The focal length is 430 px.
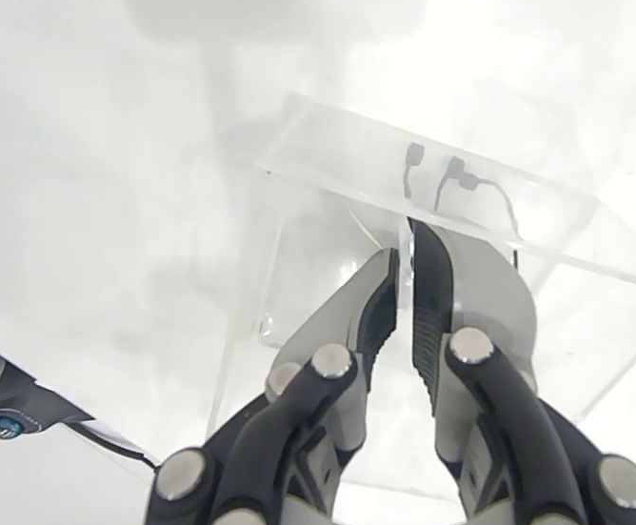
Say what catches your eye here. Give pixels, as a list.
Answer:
- clear box [611, 271]

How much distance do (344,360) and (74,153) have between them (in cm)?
9.8

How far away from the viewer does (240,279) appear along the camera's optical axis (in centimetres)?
14.8

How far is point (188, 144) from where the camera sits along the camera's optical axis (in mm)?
123

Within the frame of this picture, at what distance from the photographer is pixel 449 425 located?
0.272ft

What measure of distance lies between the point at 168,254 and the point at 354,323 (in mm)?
77

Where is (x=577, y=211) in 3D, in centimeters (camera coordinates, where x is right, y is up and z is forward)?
(7.7, 1.5, 11.3)

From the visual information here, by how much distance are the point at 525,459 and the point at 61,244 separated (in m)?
0.146

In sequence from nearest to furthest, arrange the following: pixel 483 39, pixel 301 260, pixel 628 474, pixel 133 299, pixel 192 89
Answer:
pixel 628 474 → pixel 483 39 → pixel 192 89 → pixel 301 260 → pixel 133 299

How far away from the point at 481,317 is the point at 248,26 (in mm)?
87

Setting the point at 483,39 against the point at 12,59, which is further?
the point at 12,59

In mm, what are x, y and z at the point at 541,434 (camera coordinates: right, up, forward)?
(37, -29, 65)

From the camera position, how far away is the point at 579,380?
0.500 ft

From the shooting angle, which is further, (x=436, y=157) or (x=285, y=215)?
(x=285, y=215)

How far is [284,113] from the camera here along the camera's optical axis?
114 mm

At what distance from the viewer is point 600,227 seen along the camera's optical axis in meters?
0.113

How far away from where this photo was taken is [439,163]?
4.35 inches

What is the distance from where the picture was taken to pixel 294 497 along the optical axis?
0.071 meters
